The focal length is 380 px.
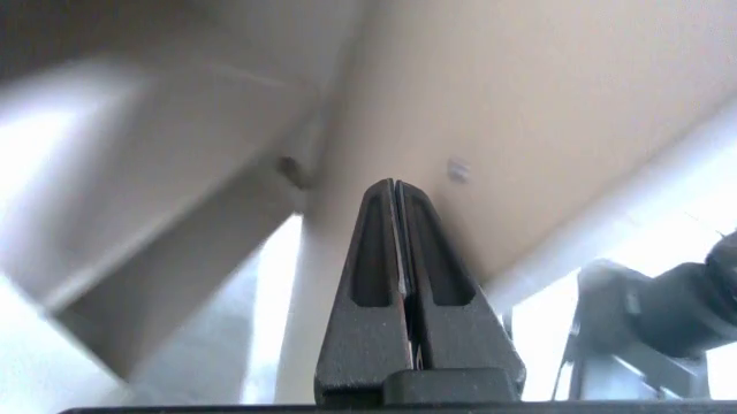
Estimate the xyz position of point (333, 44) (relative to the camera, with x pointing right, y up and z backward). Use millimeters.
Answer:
(-40, 193, -436)

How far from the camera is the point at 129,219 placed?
1.082 ft

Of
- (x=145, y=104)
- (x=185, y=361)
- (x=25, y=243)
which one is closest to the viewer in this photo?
(x=25, y=243)

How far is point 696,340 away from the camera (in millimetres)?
338

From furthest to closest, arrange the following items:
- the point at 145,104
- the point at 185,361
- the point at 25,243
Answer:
the point at 185,361
the point at 145,104
the point at 25,243

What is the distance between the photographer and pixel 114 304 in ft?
1.725

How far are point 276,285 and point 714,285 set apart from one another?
0.659 metres

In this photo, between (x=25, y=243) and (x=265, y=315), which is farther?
(x=265, y=315)

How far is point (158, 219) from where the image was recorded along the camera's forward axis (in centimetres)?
34.2

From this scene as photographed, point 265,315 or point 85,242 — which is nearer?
point 85,242

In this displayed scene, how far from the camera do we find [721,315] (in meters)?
0.315

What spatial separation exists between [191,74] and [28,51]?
15.4 centimetres

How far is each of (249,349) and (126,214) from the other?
17.20 inches

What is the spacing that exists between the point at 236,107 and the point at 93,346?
0.367 metres

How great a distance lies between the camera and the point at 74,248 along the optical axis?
0.300 m

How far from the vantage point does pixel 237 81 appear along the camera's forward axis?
47.0cm

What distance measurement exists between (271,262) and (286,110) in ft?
1.291

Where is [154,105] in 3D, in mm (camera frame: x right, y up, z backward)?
(-230, 114, -405)

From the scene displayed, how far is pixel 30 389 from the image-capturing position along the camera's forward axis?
11.75 inches

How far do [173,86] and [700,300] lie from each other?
56.7cm

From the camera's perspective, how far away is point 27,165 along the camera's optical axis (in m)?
0.321

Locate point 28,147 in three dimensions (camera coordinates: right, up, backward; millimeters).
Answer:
(-300, 55, -329)

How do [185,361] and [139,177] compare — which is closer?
[139,177]
